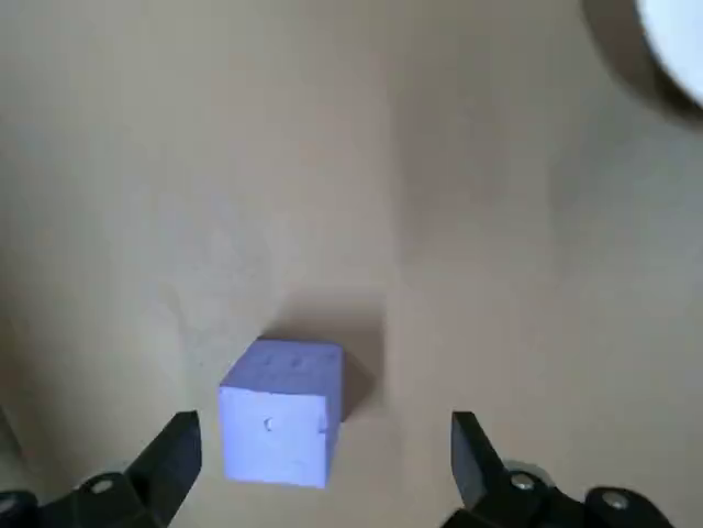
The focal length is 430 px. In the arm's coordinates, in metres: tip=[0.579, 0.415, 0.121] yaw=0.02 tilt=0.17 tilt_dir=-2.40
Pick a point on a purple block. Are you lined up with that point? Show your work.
Purple block: at (281, 391)
Going straight down, the gripper lands at: (363, 311)
Error right in the picture ≈ -0.037 m
Error up in the picture ≈ -0.025 m
Picture right, in the arm's axes = (cos(yaw), sin(yaw)) = (cos(0.02), sin(0.02)) = (1.000, 0.020)
Picture up, in the arm's axes = (-sin(yaw), cos(yaw)) = (-0.020, 1.000)
Move = error right * picture right + error up * picture up = -0.037 * (1.000, 0.020) + (-0.025) * (-0.020, 1.000) = (-0.036, -0.026) m
New position = tip + move = (0.579, 0.415) + (-0.036, -0.026) = (0.543, 0.389) m
Length of the move = sqrt((-0.036)^2 + (-0.026)^2) = 0.044 m
Lined up (within 0.02 m)? 0.044 >= 0.02, so no
